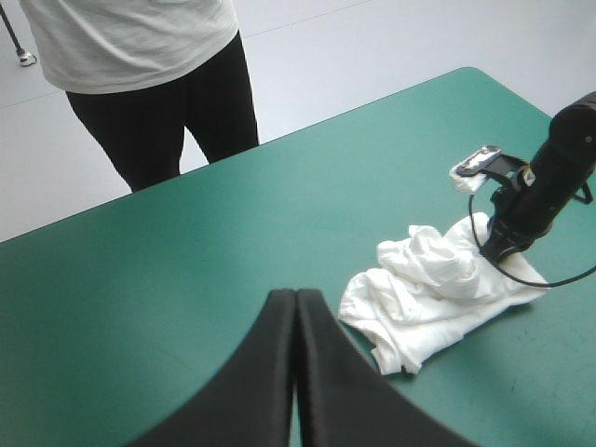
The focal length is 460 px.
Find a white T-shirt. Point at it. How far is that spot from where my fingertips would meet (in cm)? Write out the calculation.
Where the fingertips would meet: at (300, 321), depth ~ 12.0 cm
White T-shirt: at (98, 46), depth ~ 63.6 cm
Forward = object depth - fingertip depth = 63.6 - 12.0 = 51.6 cm
Right of the fingertips ~ -26.9 cm
Down from the fingertips ~ -24.3 cm
Straight-line distance = sqrt(forward**2 + right**2 + down**2) = sqrt(51.6**2 + (-26.9)**2 + (-24.3)**2) = 63.1 cm
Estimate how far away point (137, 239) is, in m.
0.664
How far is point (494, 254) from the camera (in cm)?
55.1
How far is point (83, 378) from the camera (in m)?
0.534
